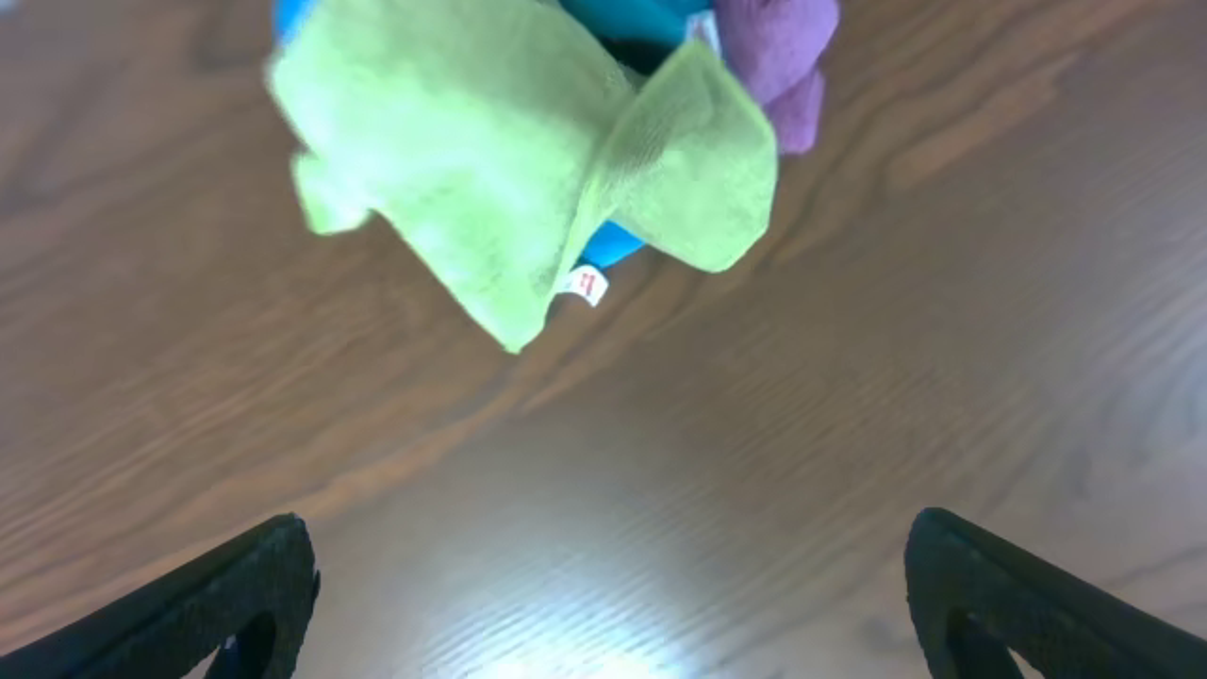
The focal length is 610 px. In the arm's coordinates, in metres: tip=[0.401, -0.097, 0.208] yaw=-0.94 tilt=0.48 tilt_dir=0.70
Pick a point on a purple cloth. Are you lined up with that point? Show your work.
Purple cloth: pixel (777, 31)
Where the gripper would land: (616, 425)
Error right in the picture ≈ 0.064 m
Error up in the picture ≈ 0.162 m
Picture right, in the arm's axes = (cos(yaw), sin(yaw)) = (cos(-0.94), sin(-0.94)) = (0.590, -0.808)
Picture up, in the arm's axes = (-sin(yaw), cos(yaw)) = (0.808, 0.590)
Move = error right × picture right + error up × picture up = 0.064 × (0.590, -0.808) + 0.162 × (0.808, 0.590) = (0.169, 0.044) m
New position = tip + move = (0.401, -0.097) + (0.169, 0.044) = (0.570, -0.053) m
Distance to move = √(0.169² + 0.044²) = 0.175 m
Lined up (within 0.02 m)? 0.175 ≥ 0.02, so no
